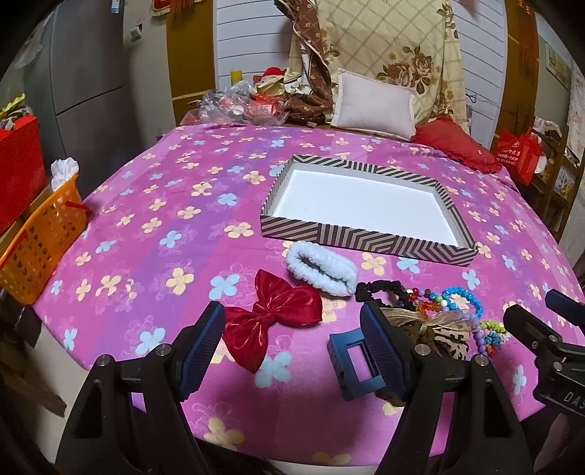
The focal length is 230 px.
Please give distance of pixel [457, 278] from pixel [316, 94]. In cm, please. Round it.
97 cm.
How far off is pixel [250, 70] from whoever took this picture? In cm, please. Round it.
96 cm.
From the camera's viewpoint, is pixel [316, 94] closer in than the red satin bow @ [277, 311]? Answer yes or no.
No.
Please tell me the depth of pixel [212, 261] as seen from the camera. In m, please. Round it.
0.28 m.
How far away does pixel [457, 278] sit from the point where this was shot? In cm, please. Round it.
26 cm.
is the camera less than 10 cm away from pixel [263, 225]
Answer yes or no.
No.
